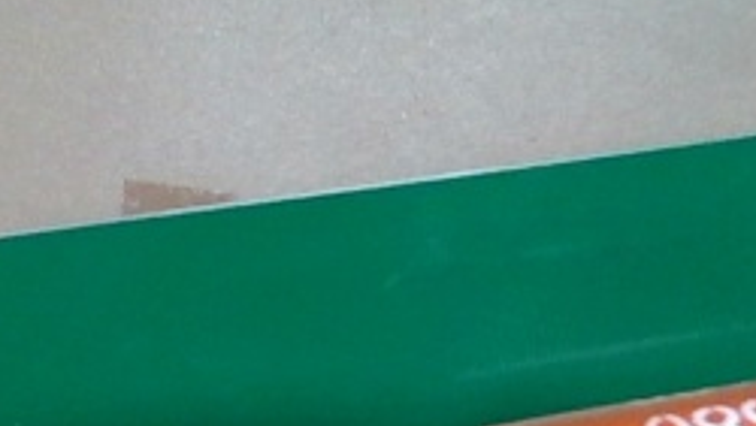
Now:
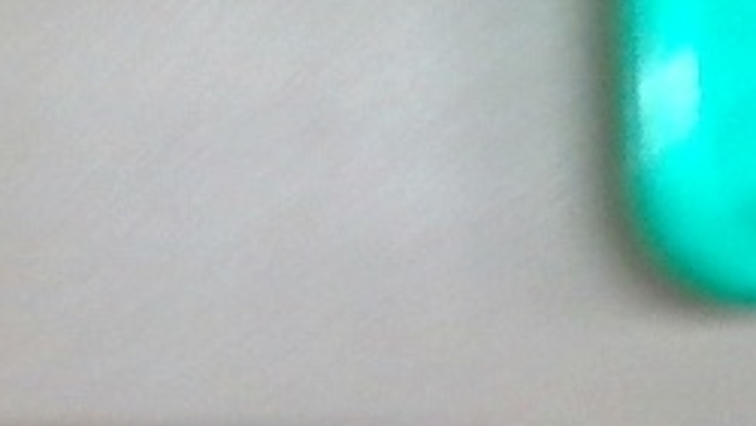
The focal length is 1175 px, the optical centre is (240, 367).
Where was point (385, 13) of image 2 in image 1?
out of view
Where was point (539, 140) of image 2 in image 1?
out of view
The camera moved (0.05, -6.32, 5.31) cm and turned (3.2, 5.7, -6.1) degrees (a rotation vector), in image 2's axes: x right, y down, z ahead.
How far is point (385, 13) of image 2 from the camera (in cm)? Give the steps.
Match in image 1: out of view, so can't triangulate
Estimated depth ≈ 25.5 cm
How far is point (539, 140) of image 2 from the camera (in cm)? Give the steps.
Match in image 1: out of view, so can't triangulate
Estimated depth ≈ 25.8 cm
